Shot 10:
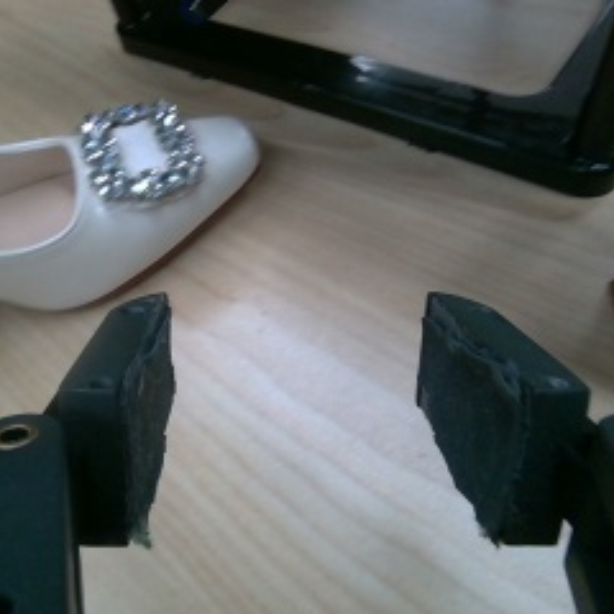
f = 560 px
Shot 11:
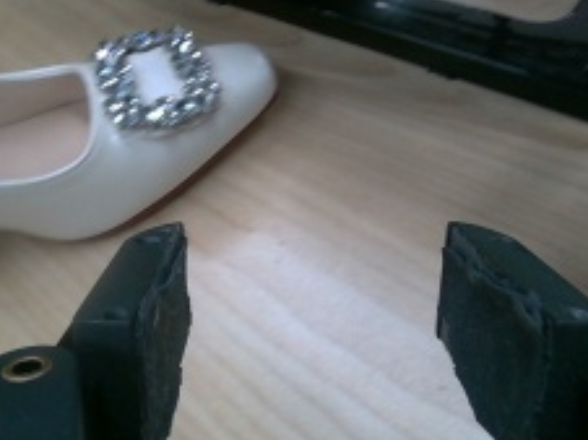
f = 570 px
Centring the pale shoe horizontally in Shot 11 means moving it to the right.
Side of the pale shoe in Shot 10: left.
